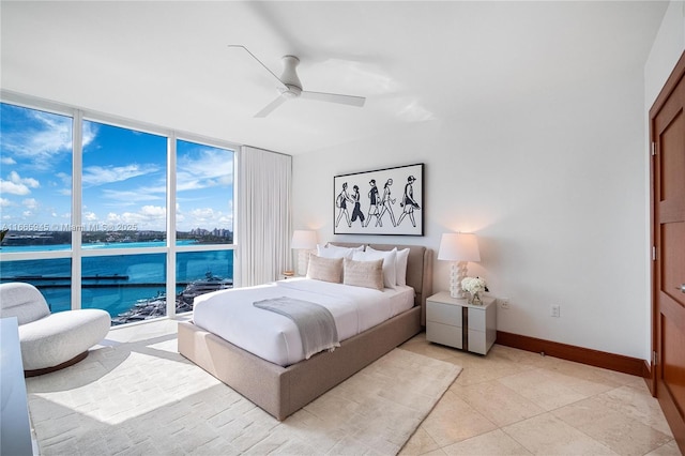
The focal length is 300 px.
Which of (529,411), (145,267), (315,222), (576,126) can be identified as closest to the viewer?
(529,411)

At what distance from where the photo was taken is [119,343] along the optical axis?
329cm

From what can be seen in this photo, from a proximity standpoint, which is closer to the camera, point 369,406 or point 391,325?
point 369,406

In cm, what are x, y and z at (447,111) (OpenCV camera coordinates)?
(121, -134, 344)

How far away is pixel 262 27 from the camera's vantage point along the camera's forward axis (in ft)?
6.63

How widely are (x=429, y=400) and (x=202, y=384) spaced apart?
5.86 ft

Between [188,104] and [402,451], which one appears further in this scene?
[188,104]

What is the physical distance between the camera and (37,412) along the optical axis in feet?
6.69

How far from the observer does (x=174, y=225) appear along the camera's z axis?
166 inches

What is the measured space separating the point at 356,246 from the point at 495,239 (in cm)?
181

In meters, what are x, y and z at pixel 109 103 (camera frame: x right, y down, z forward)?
(-2.52, -1.35, 3.24)

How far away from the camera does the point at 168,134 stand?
4.16 m

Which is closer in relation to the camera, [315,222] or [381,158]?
[381,158]

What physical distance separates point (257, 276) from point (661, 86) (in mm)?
4935

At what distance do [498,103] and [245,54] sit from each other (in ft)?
8.50

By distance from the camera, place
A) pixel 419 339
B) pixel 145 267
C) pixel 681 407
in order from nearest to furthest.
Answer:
pixel 681 407 < pixel 419 339 < pixel 145 267

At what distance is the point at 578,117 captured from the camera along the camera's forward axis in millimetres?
2842

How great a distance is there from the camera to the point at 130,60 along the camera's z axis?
94.4 inches

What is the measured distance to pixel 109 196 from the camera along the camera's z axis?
382 cm

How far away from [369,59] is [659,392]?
321cm

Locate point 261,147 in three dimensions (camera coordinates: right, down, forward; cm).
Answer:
(-134, -134, 496)

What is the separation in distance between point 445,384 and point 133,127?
15.1 feet

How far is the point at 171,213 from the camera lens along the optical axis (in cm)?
419
